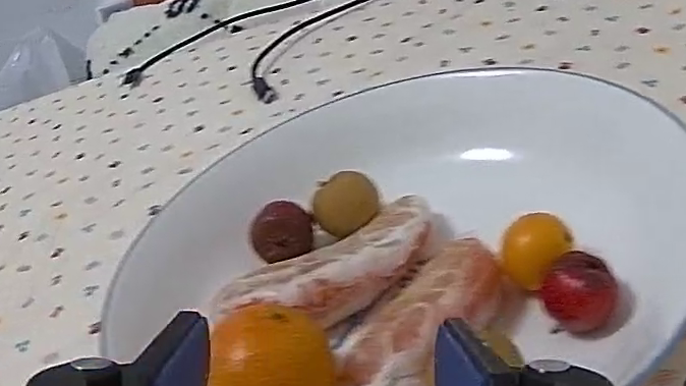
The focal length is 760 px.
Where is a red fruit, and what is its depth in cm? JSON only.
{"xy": [577, 292], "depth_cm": 20.7}
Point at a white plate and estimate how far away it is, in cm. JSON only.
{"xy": [492, 145], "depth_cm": 30.1}
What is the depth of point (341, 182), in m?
0.29
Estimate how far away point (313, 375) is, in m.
0.21
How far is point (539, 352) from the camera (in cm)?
21.6
